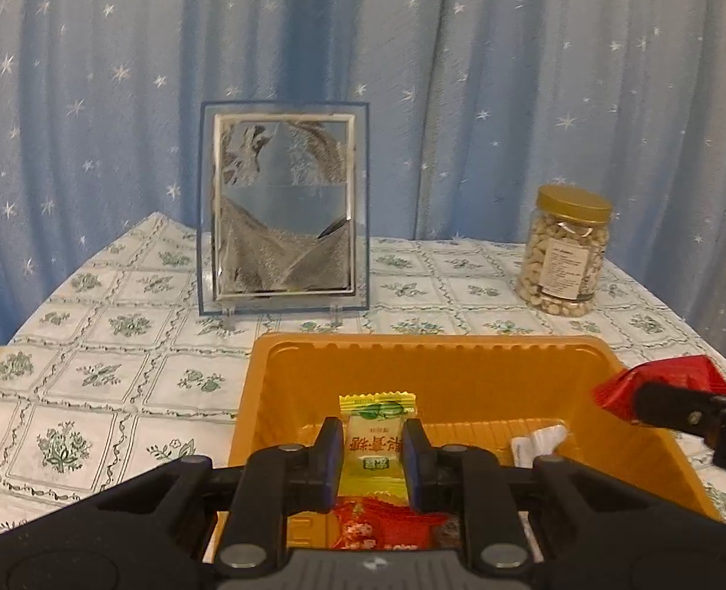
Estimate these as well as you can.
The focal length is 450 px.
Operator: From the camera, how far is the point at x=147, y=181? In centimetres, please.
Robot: about 65.2 centimetres
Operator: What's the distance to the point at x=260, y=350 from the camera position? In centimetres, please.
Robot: about 29.3 centimetres
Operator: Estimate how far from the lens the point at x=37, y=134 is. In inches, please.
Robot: about 22.8 inches
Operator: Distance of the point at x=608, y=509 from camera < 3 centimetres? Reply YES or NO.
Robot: NO
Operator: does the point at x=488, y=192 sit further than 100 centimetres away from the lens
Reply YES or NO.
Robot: NO
